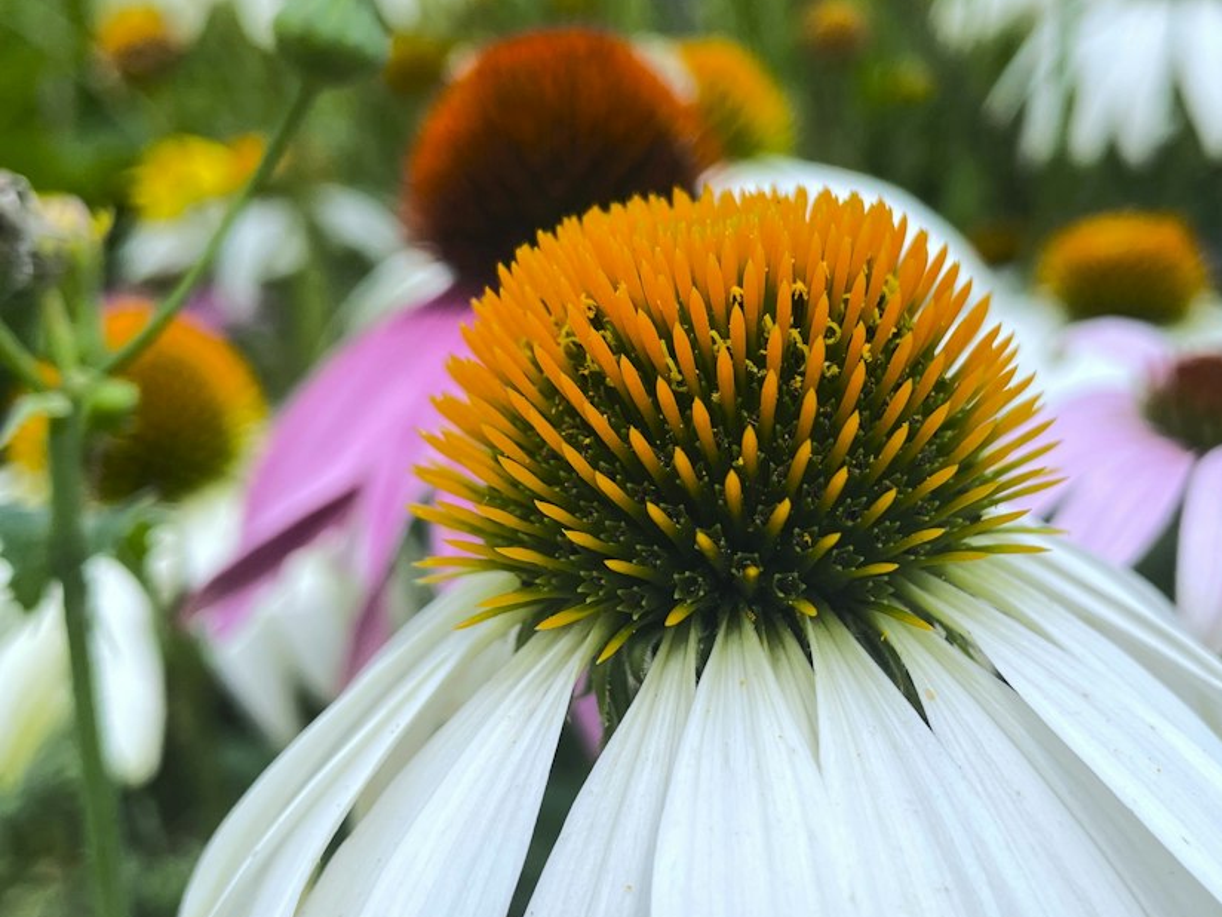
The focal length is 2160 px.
Seen from the camera, which is farther off, the pink petal located at [344, 450] or the tall green plant stalk located at [97, 770]?
the pink petal
